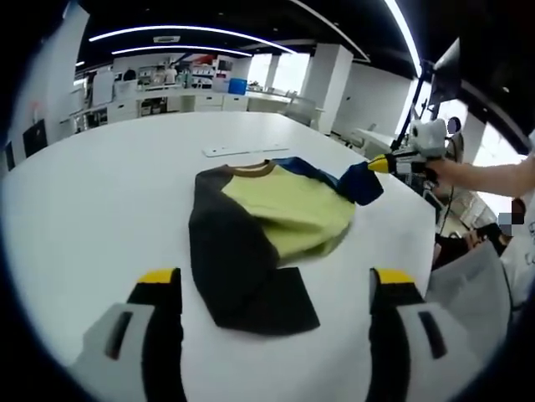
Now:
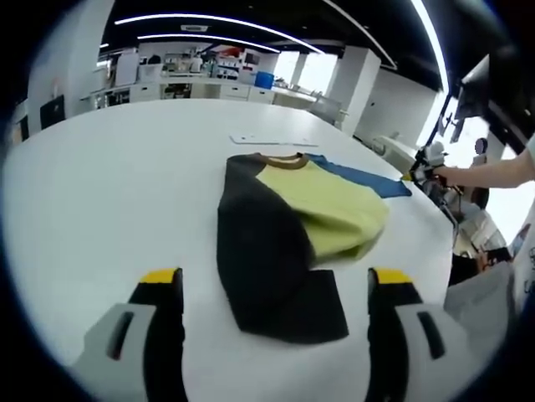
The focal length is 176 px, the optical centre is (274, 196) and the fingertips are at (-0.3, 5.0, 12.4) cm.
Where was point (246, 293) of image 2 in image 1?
[217, 293]
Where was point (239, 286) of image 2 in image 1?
[211, 288]
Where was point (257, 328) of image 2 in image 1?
[230, 323]
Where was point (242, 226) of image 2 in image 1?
[209, 236]
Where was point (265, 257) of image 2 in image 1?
[231, 261]
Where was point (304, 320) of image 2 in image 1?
[272, 313]
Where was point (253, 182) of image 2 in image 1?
[219, 196]
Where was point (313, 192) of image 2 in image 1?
[279, 197]
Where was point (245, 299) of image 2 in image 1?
[216, 298]
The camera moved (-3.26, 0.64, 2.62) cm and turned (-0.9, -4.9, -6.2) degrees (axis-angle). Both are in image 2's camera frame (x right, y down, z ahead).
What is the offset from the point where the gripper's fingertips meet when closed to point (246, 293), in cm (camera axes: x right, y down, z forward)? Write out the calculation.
Match in image 1: (217, 293)
Lens distortion: too large to triangulate
Depth ≈ 14.1 cm
Right of the camera ≈ -2.6 cm
Down from the camera ≈ 8.8 cm
From the fingertips = (right, down, depth) - fingertips = (-2.6, 8.8, 14.1) - (-0.3, 5.0, 12.4) = (-2.3, 3.8, 1.7) cm
Between the fingers? no
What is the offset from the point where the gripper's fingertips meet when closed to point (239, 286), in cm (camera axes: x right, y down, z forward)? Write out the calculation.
Match in image 1: (211, 288)
Lens distortion: too large to triangulate
Depth ≈ 14.5 cm
Right of the camera ≈ -3.2 cm
Down from the camera ≈ 8.3 cm
From the fingertips = (right, down, depth) - fingertips = (-3.2, 8.3, 14.5) - (-0.3, 5.0, 12.4) = (-2.9, 3.3, 2.1) cm
Between the fingers? no
